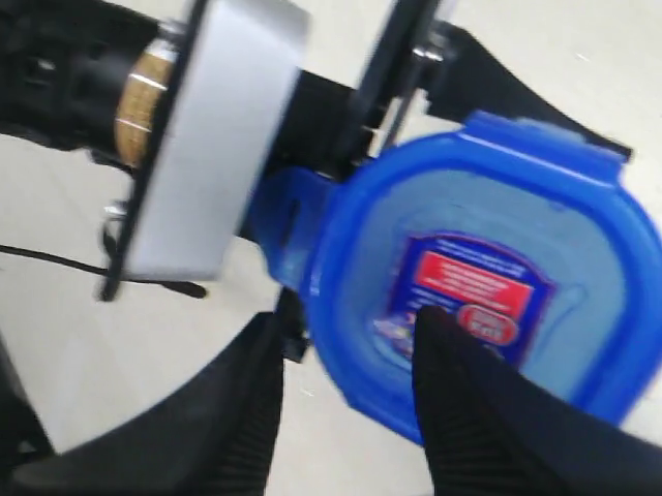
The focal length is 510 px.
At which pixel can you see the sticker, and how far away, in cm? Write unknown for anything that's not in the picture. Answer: column 471, row 284, 12.5 centimetres
